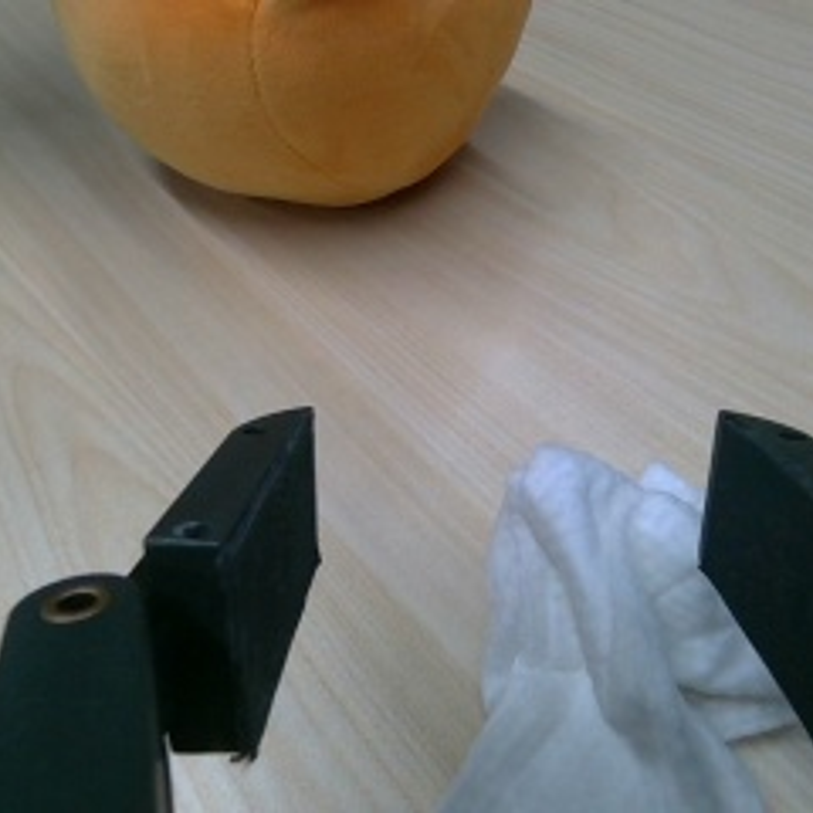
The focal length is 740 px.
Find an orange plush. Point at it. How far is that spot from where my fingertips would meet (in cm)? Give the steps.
Where the fingertips would meet: pixel (497, 449), depth ≈ 11.2 cm
Orange plush: pixel (303, 99), depth ≈ 18.7 cm
Forward = object depth - fingertip depth = 18.7 - 11.2 = 7.5 cm
Right of the fingertips ≈ -4.4 cm
Down from the fingertips ≈ -8.5 cm
Total distance = √(forward² + right² + down²) = √(7.5² + (-4.4)² + (-8.5)²) = 12.2 cm
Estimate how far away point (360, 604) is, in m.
0.16
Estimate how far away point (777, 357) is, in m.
0.20
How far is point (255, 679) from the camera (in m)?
0.07
